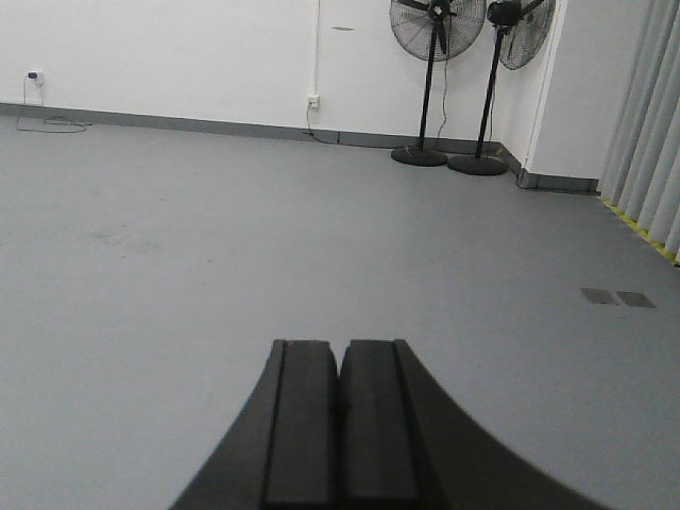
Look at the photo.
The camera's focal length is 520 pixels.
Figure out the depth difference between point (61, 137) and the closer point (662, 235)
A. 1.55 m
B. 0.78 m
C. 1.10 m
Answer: C
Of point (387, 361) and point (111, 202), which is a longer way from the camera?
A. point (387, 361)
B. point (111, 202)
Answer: B
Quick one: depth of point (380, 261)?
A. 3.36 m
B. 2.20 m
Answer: B
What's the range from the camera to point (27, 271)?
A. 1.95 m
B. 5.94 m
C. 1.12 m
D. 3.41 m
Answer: A
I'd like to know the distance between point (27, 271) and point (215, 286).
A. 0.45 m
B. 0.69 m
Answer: B
